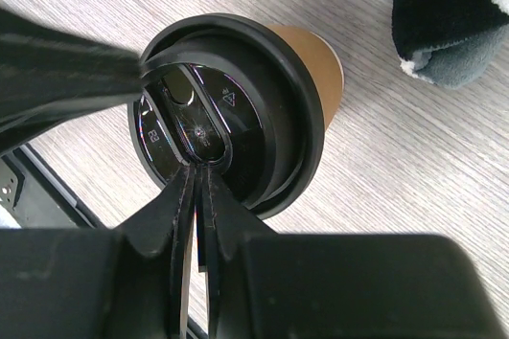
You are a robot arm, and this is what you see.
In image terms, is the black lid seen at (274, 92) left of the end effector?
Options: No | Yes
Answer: No
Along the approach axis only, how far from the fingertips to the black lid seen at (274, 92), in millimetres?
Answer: 8 millimetres.
